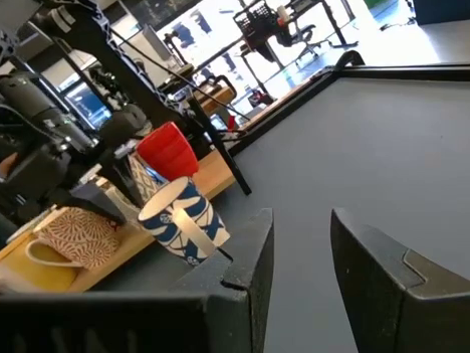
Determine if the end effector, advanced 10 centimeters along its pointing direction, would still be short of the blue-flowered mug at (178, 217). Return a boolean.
true
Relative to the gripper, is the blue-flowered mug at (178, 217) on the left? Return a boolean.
true
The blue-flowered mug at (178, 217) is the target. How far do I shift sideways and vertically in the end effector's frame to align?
10.5 centimeters left, then 8.7 centimeters down
